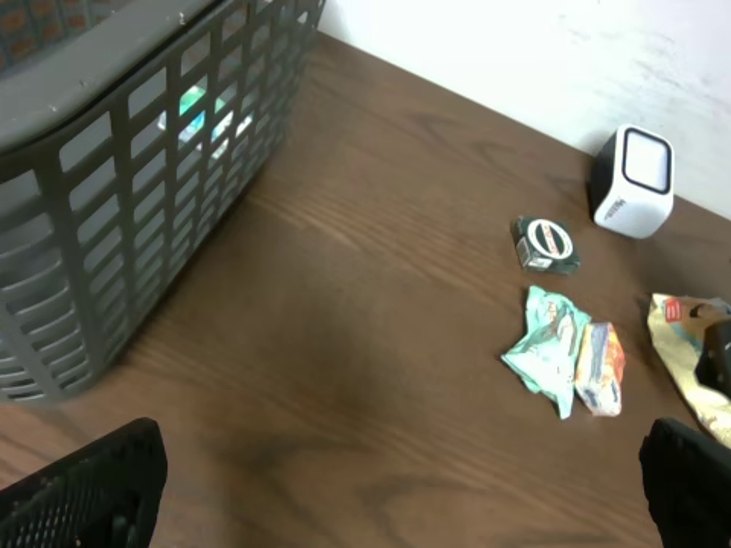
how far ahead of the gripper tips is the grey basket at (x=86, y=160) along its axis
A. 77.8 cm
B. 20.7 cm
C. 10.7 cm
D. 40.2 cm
C
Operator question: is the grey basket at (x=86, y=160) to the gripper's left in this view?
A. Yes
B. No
A
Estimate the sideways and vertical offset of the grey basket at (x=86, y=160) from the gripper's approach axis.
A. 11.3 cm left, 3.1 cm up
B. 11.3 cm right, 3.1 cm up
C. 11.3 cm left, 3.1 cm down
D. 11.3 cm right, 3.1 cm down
A
